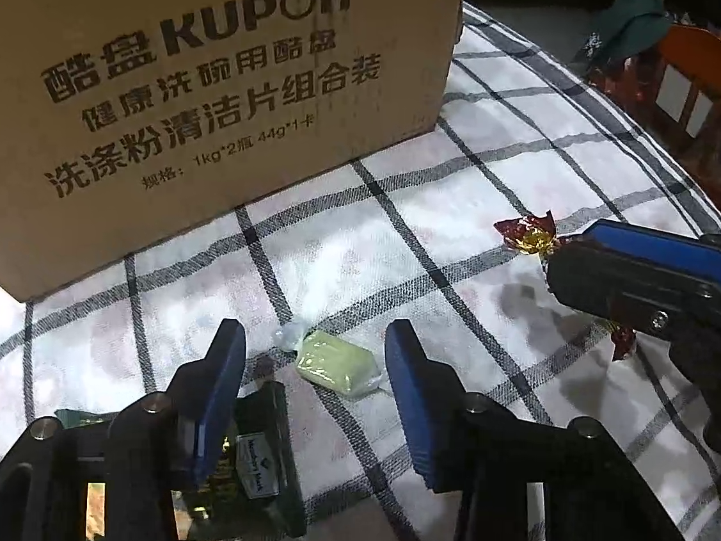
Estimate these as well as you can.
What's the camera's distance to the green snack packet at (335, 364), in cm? 12.4 cm.
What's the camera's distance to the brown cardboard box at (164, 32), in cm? 9.9 cm.
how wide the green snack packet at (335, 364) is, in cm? 1.7 cm.
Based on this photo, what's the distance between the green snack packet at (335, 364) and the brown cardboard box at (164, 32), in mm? 117 mm.
